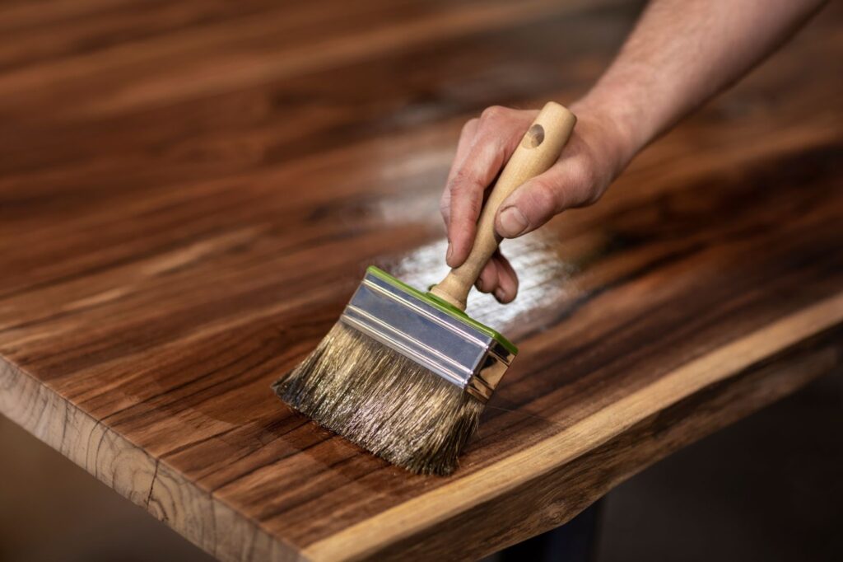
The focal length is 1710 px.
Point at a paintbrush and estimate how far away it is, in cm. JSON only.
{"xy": [420, 343], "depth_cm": 100.2}
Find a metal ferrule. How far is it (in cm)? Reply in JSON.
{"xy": [427, 335], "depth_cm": 100.1}
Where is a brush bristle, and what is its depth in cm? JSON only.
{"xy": [383, 401], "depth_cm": 100.6}
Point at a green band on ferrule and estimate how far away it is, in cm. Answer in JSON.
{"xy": [445, 308], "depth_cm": 100.4}
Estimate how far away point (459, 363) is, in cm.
98.7
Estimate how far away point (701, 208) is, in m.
1.321
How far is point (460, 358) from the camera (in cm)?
98.8
